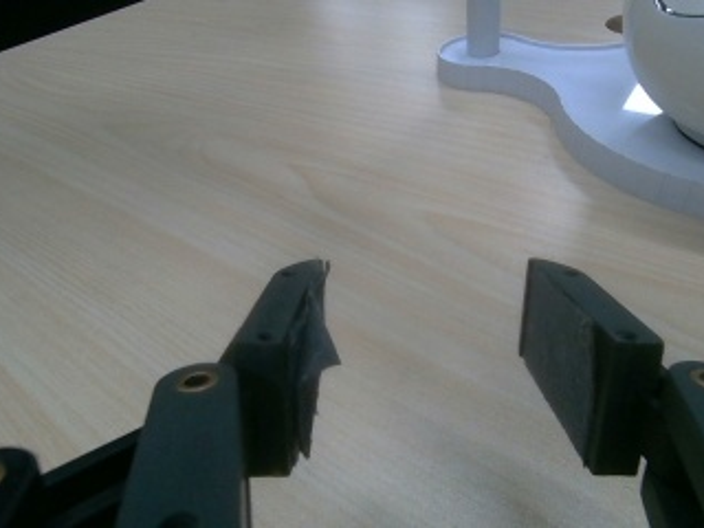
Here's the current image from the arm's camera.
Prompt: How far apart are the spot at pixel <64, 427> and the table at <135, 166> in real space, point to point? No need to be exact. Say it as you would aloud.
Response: seventeen centimetres

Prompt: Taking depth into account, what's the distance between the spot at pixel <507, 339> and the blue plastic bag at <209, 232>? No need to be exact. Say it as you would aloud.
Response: not in this picture

